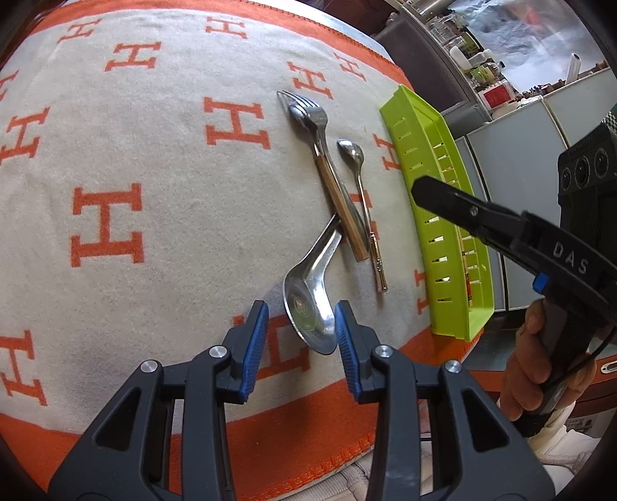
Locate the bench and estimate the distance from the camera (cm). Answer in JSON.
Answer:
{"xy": [116, 162], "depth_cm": 10.1}

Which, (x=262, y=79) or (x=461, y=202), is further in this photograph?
(x=262, y=79)

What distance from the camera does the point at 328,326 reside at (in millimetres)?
133

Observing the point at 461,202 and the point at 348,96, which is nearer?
the point at 461,202

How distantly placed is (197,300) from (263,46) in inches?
9.65

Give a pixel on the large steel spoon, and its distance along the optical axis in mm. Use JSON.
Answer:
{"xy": [311, 305], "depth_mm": 136}

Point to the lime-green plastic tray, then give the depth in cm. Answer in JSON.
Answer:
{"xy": [449, 247], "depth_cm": 19.7}

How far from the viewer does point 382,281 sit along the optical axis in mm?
180

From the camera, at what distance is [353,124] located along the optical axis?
8.57 inches

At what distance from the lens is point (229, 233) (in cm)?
13.1

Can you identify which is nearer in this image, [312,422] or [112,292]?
[112,292]

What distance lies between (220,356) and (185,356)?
0.048 m

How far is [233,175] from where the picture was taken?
140 mm

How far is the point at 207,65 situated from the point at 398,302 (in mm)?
263

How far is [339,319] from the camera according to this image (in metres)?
0.105

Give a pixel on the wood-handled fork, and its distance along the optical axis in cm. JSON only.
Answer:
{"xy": [332, 177], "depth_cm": 17.1}

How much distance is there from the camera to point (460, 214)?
10.4cm

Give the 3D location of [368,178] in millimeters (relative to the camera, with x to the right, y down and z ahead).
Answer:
(61, -59, 207)

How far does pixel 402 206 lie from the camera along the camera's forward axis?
0.747 feet

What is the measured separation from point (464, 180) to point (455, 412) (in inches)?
12.54

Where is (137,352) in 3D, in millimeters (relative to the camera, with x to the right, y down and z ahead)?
(-84, 56, 90)
